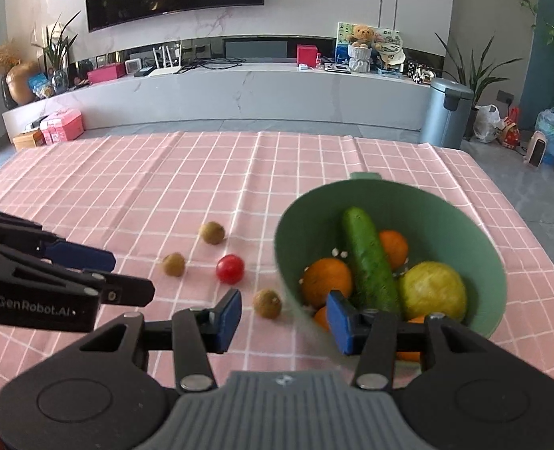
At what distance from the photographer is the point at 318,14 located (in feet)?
4.68

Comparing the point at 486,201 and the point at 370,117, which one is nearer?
the point at 486,201

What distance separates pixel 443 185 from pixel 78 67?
7.951ft

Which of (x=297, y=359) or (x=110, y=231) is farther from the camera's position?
(x=110, y=231)

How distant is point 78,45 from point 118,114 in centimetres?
73.3

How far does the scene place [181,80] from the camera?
1.51m

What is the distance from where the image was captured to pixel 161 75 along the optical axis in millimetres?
1488

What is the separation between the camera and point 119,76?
162.0 centimetres

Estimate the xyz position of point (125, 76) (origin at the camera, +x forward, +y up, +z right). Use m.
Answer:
(1.609, 0.971, -1.003)

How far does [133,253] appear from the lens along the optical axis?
1.024ft

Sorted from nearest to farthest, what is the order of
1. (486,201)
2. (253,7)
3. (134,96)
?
1. (486,201)
2. (253,7)
3. (134,96)

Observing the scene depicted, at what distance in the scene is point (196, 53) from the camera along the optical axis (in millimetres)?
1612

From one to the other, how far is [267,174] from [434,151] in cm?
32.7

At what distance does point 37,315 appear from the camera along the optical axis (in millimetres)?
92

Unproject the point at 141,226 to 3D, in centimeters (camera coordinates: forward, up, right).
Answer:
(34.9, -0.1, -17.0)

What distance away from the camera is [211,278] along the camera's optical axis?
28.8 cm

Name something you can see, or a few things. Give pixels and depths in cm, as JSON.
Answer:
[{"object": "grey bin", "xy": [447, 111], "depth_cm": 120.1}, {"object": "yellow-green fruit", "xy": [434, 290], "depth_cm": 20.6}, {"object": "cucumber", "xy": [367, 264], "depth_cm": 23.7}, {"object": "green bowl", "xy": [459, 242], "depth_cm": 24.5}, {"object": "red cherry tomato", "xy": [230, 270], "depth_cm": 27.4}]

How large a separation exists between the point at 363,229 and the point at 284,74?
4.813ft
